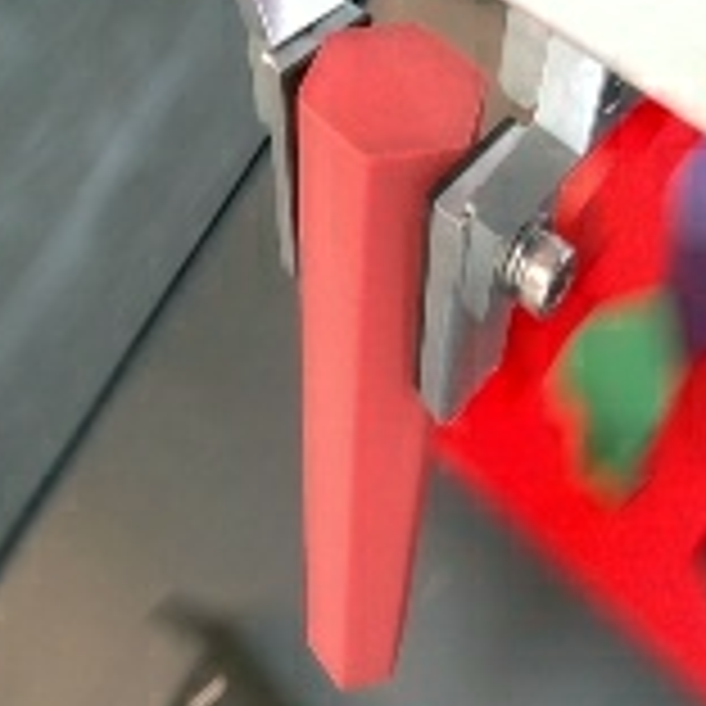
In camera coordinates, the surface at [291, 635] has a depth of 437mm.
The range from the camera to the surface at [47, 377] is 518mm.
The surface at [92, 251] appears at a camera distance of 520mm.
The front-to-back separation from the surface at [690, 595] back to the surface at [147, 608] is 143mm.
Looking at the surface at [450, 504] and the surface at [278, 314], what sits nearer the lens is the surface at [450, 504].
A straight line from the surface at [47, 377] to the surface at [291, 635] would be 235mm long.
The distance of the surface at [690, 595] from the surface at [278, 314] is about 299mm.
